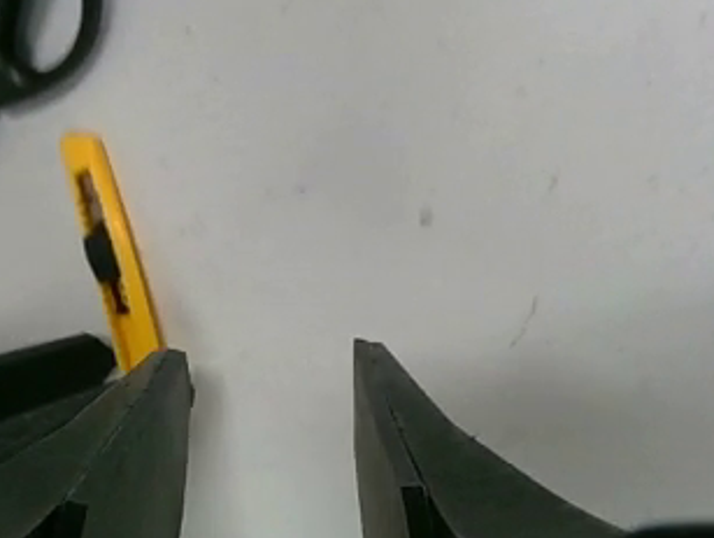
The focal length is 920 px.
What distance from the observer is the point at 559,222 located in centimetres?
21.3

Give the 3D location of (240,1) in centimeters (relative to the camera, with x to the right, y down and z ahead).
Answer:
(-3.0, -6.9, 23.5)

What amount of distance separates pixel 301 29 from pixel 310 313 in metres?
0.074

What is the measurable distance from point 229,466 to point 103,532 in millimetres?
188

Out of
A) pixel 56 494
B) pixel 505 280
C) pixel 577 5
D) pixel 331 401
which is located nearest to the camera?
pixel 56 494

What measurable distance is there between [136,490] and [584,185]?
0.138m

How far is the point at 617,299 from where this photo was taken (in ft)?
0.696

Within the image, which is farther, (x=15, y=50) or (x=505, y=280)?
(x=15, y=50)

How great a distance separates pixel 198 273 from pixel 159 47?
0.064 metres

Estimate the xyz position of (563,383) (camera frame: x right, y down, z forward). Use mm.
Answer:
(49, 27, 222)

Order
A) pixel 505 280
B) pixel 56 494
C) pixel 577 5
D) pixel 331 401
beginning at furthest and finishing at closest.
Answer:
pixel 331 401
pixel 505 280
pixel 577 5
pixel 56 494

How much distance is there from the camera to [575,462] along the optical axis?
0.739 feet

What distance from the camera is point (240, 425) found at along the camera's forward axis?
0.875 ft

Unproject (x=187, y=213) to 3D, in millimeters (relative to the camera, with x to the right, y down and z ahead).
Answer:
(-48, -16, 258)

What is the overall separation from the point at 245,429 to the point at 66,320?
7.1 centimetres

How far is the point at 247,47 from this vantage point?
0.238m

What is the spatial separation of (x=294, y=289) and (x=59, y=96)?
0.094m

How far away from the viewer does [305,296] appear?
24.7 centimetres

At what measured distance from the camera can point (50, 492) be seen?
0.086m

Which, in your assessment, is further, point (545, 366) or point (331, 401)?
point (331, 401)

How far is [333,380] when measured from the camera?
0.250 m

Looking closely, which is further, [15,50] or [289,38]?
[15,50]

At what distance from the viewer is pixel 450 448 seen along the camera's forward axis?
0.099m
